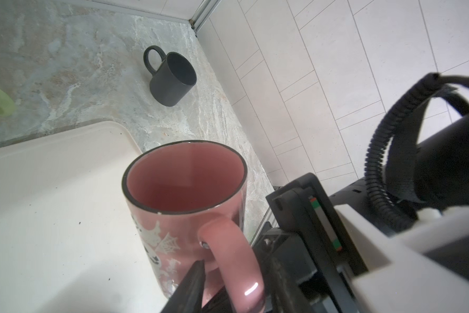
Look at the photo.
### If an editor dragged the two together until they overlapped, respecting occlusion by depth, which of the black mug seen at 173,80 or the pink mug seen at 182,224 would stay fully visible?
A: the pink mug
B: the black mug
A: the pink mug

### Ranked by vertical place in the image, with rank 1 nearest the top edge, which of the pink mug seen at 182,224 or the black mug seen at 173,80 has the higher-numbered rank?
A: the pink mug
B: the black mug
A: the pink mug

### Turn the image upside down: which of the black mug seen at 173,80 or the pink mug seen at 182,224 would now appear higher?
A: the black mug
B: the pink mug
B: the pink mug

